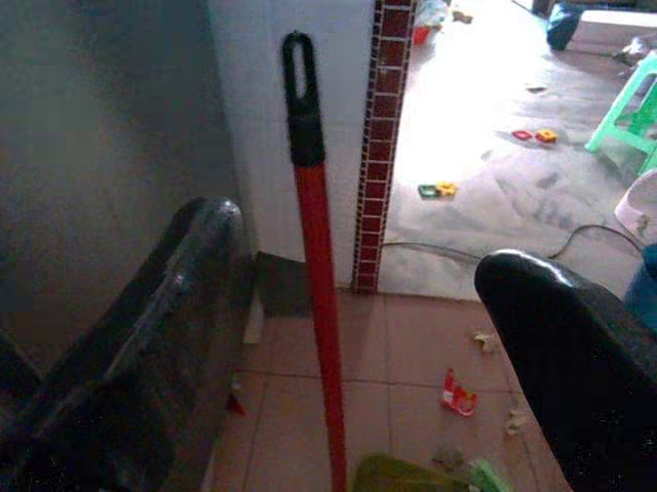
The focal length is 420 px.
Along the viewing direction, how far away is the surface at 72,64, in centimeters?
37.2 cm

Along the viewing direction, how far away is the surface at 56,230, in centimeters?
36.2 cm

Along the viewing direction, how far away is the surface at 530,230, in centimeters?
140.9 cm

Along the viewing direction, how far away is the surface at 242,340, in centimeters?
97.2 cm

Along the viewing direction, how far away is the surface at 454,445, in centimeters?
87.4 cm

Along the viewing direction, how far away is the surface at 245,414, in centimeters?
91.4 cm

